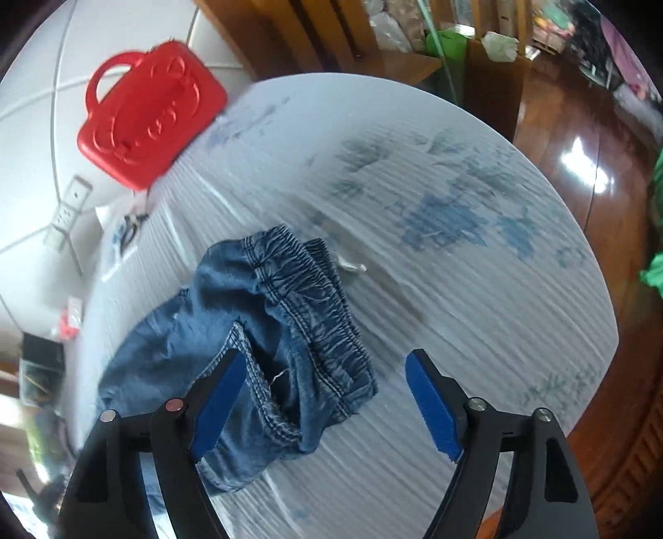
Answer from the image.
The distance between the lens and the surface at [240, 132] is 37.6 centimeters.
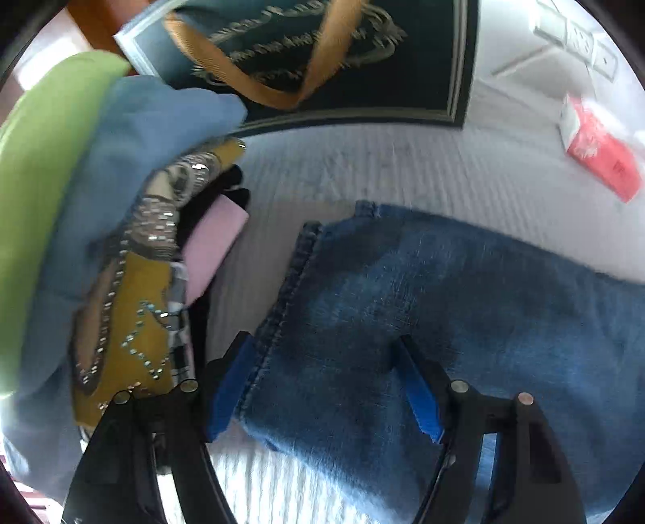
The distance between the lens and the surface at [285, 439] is 10.5 centimeters.
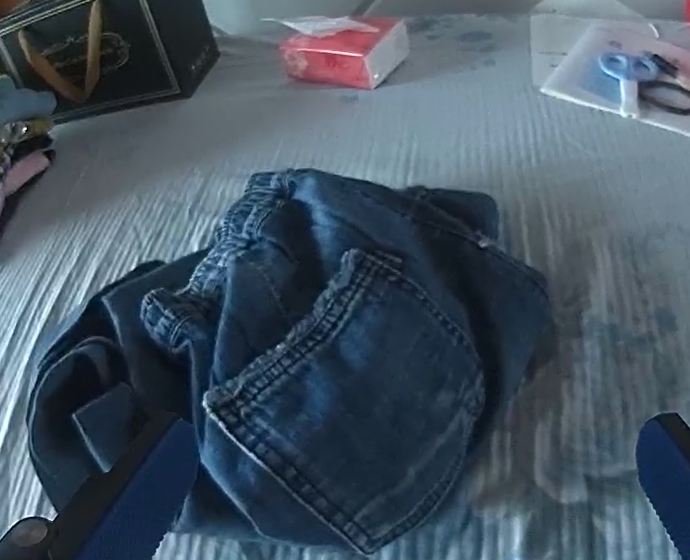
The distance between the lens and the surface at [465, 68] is 54.2 centimeters.
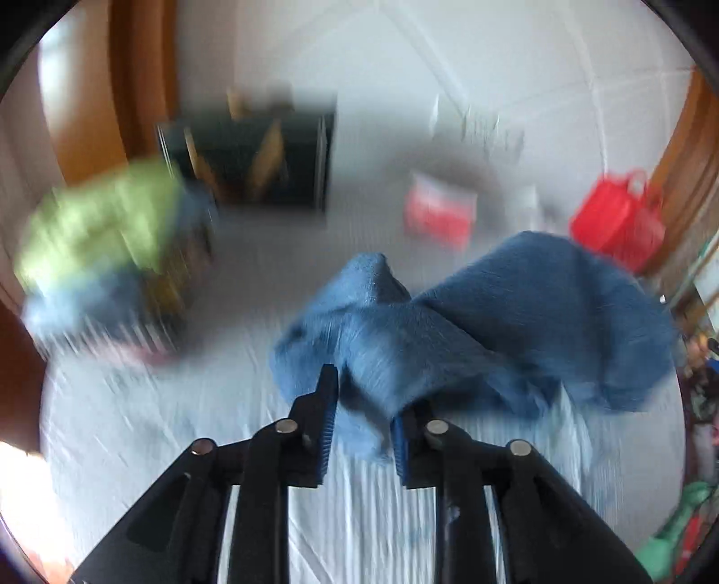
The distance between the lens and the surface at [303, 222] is 44.7 centimeters.
